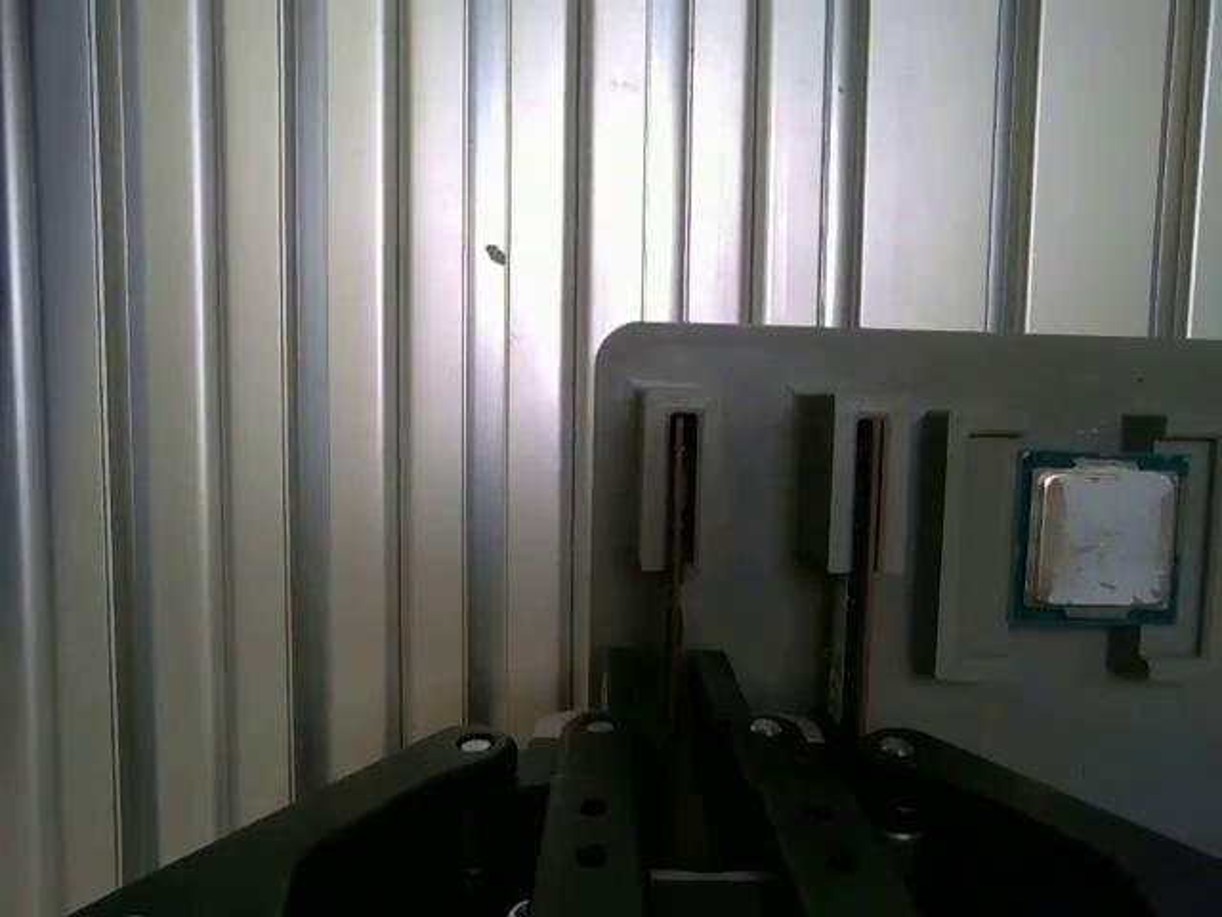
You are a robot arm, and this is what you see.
> Do you know how wide the square silver processor chip is?
The square silver processor chip: about 3.2 cm.
